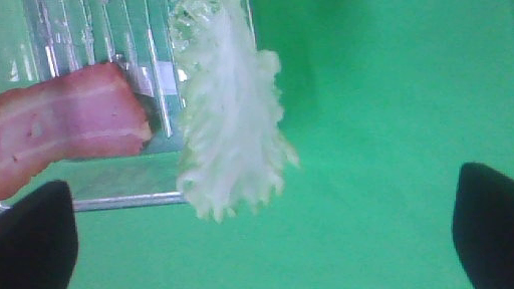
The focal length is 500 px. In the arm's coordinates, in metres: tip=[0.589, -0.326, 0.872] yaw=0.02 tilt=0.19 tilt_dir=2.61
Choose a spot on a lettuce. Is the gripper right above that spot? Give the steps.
Lettuce: at (236, 154)
Where the gripper would land: (273, 142)
Error right in the picture ≈ -0.014 m
Error up in the picture ≈ -0.012 m
Picture right, in the arm's axes = (cos(yaw), sin(yaw)) = (cos(0.02), sin(0.02)) = (1.000, 0.020)
Picture up, in the arm's axes = (-sin(yaw), cos(yaw)) = (-0.020, 1.000)
Move = error right · picture right + error up · picture up = -0.014 · (1.000, 0.020) + (-0.012) · (-0.020, 1.000) = (-0.014, -0.012) m
New position = tip + move = (0.589, -0.326) + (-0.014, -0.012) = (0.575, -0.338) m
Length of the move = √((-0.014)² + (-0.012)²) = 0.018 m
Lined up (within 0.02 m)? 0.018 < 0.02, so yes
